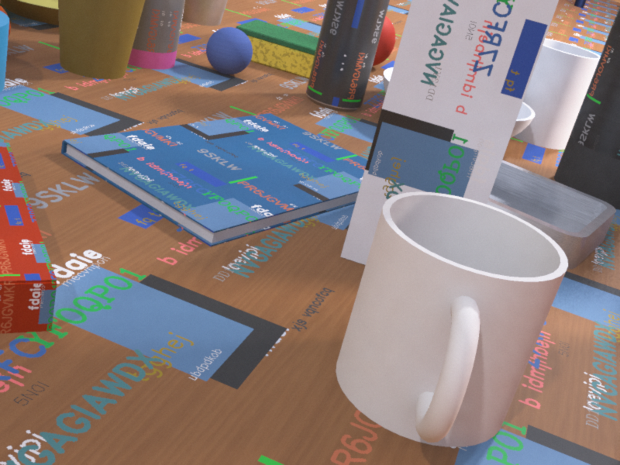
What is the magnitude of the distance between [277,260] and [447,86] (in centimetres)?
12.7

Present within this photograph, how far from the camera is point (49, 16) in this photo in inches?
29.57

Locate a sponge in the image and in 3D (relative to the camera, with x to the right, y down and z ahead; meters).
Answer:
(280,47), at (-0.029, -0.184, 0.799)

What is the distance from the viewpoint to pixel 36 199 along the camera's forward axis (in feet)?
1.414

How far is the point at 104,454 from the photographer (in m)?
0.273

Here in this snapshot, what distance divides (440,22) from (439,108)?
0.042 meters

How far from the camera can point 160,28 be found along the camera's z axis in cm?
69.4

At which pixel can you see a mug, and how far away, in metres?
(423, 306), 0.299 metres

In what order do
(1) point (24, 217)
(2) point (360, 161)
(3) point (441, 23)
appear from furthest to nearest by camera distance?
1. (2) point (360, 161)
2. (3) point (441, 23)
3. (1) point (24, 217)

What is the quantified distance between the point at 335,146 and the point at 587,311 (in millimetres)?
224

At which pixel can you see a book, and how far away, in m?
[225, 173], 0.501 m

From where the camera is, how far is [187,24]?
902 millimetres

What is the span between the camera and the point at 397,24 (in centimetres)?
124.4

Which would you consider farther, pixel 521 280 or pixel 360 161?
pixel 360 161

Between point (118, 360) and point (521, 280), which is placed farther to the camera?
point (118, 360)

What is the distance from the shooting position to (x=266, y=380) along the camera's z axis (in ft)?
1.089

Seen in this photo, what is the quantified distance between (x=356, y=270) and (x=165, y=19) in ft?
1.169

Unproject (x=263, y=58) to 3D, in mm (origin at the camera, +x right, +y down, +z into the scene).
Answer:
(-46, -175, 808)

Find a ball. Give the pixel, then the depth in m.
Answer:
(229,50), 0.721 m

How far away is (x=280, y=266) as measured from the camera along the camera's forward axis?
426 mm

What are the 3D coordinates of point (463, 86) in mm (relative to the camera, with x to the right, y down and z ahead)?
(77, -73, 402)
